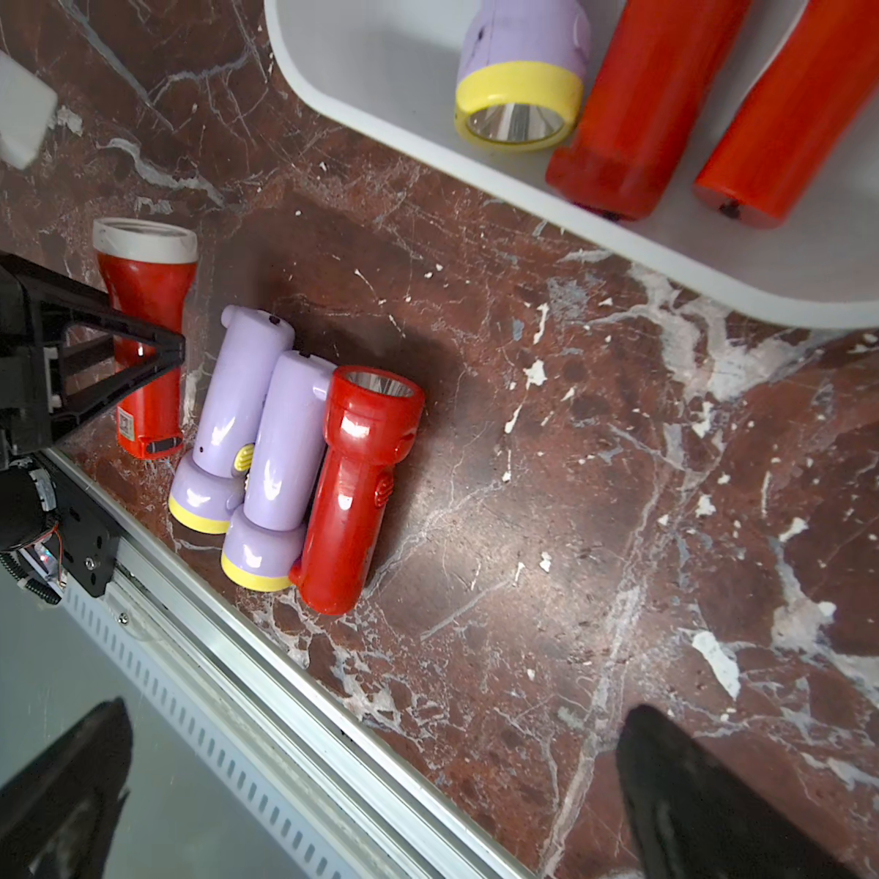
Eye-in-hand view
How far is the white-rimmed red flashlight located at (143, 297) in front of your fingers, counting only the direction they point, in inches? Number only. 7.4
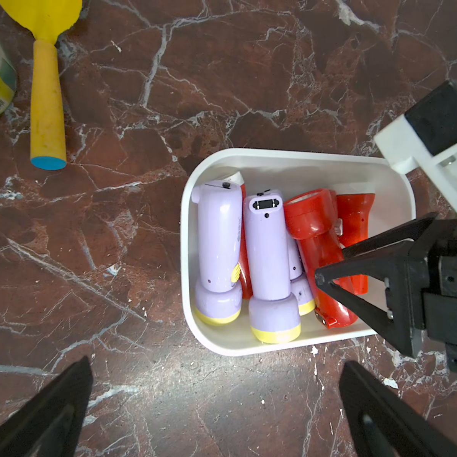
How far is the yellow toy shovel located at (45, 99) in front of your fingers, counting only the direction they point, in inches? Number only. 6.7
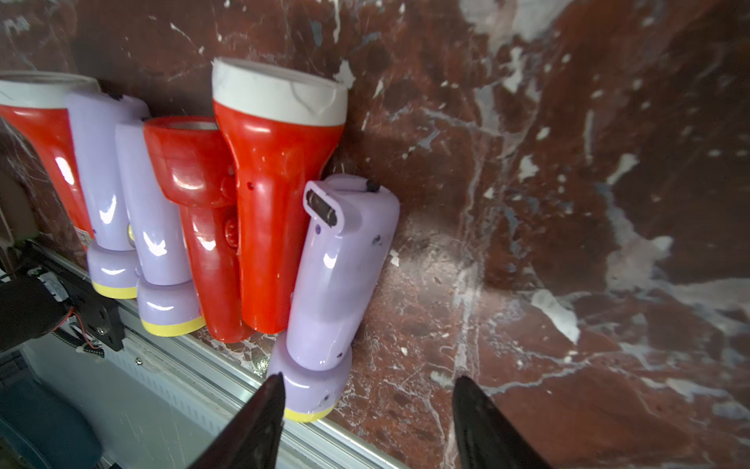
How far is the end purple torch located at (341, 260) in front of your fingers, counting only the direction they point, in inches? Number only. 1.1
